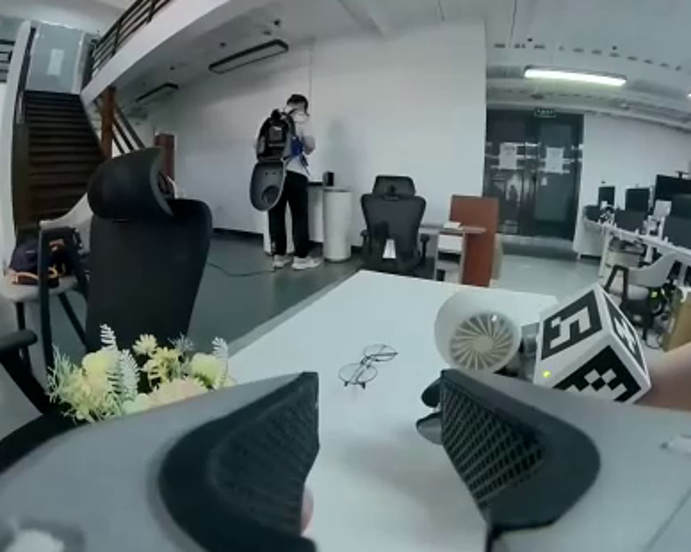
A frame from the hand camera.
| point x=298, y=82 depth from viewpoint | 280 cm |
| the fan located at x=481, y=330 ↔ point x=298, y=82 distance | 360 cm |
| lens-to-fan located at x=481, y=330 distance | 21 cm |
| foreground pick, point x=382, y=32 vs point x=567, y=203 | point x=382, y=32 |
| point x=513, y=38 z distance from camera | 195 cm |
